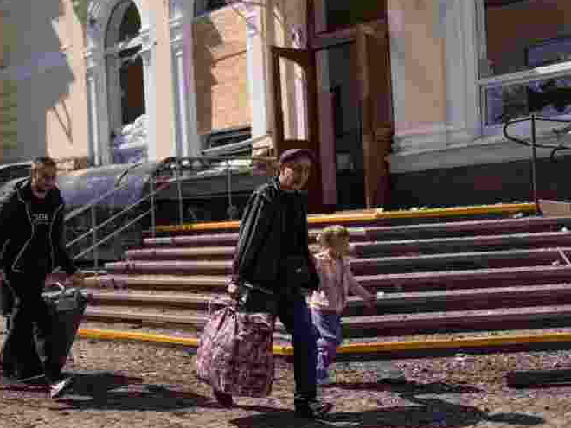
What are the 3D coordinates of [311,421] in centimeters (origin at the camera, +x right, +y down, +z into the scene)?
(16, 134, 577)

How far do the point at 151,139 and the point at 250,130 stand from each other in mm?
2774

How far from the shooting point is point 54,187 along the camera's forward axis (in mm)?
7114

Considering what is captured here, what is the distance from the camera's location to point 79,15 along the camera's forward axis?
1862cm

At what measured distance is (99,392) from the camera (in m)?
6.84

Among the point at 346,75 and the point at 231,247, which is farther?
the point at 346,75

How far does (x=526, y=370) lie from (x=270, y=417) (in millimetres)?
1967

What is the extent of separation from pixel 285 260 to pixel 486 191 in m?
6.60

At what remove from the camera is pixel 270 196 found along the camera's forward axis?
593 cm

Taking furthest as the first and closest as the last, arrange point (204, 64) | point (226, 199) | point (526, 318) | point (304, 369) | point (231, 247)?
point (204, 64) > point (226, 199) > point (231, 247) > point (526, 318) > point (304, 369)

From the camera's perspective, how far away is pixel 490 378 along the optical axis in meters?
6.66

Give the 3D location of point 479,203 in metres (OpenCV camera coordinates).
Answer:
(2.57, -0.14, 12.02)

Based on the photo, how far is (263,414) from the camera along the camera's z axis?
5984mm

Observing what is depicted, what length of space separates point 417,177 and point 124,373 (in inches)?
249

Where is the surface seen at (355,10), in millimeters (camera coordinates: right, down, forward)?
(1130, -3310, 14682)

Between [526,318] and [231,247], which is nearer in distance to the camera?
[526,318]

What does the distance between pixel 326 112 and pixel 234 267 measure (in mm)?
8763

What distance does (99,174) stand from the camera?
13711 mm

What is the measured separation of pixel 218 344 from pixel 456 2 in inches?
321

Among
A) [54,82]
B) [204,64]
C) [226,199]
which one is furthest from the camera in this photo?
[54,82]

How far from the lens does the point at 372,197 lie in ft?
41.1

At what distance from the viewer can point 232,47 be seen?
15595mm

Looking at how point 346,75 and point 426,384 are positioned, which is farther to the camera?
point 346,75
